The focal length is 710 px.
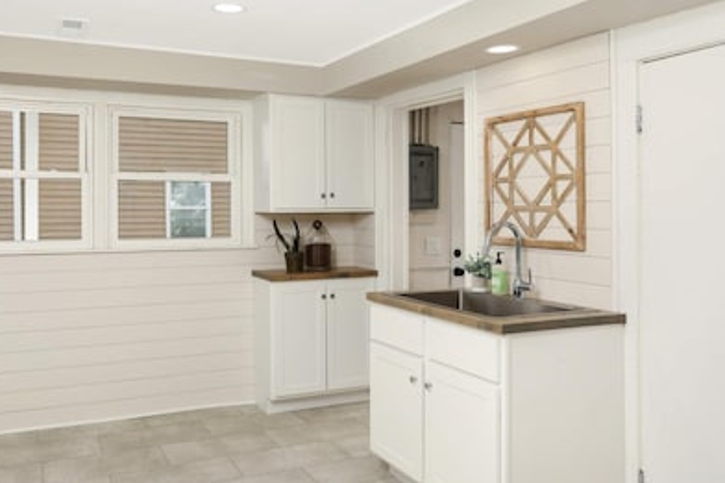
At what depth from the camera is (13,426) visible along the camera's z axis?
14.3 feet

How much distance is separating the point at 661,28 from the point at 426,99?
72.4 inches

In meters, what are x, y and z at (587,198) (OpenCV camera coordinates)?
(0.99, -0.19, 3.20)

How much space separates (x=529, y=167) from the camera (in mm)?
3510

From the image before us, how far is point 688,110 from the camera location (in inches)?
108

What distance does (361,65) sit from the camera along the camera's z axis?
432 centimetres

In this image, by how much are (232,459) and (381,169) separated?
7.41 ft

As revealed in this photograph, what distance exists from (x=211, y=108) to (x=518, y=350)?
9.80ft

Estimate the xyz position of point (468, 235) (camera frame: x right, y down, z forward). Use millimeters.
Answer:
(580, -33, 3957)

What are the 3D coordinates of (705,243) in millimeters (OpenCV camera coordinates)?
(1278, 4, 2736)

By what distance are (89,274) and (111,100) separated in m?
1.14

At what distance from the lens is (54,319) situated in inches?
176

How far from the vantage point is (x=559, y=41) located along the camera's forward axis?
10.7ft

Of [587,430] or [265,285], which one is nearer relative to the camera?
[587,430]

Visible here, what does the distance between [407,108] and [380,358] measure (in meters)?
1.89

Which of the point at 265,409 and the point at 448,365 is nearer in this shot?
the point at 448,365

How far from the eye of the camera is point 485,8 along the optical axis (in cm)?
318

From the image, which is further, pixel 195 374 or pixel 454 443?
pixel 195 374

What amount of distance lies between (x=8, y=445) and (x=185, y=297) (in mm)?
1389

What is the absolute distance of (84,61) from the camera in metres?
4.04

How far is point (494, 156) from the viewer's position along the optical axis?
374 centimetres
